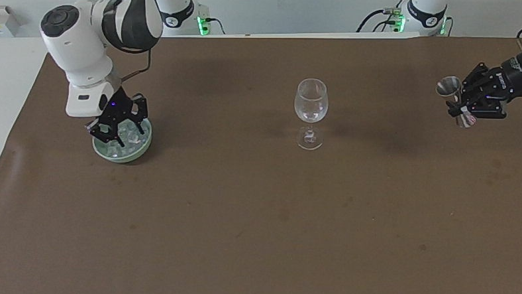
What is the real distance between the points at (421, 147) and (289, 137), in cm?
33.5
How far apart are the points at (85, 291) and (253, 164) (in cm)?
42.9
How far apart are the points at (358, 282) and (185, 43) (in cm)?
82.5
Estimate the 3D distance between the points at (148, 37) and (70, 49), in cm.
13.9
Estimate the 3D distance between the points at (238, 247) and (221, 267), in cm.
5.2
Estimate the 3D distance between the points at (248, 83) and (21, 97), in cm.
60.9
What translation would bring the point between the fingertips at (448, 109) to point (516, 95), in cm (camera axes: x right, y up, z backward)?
9.2, 2.5, 9.0
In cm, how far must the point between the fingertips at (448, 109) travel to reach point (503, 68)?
13.4
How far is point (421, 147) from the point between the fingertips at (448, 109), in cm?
21.3
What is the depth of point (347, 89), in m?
1.136
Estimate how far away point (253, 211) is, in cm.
92.1
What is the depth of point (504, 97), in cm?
74.8
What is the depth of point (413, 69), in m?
1.183
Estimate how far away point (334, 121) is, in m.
1.072
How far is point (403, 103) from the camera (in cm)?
110.9
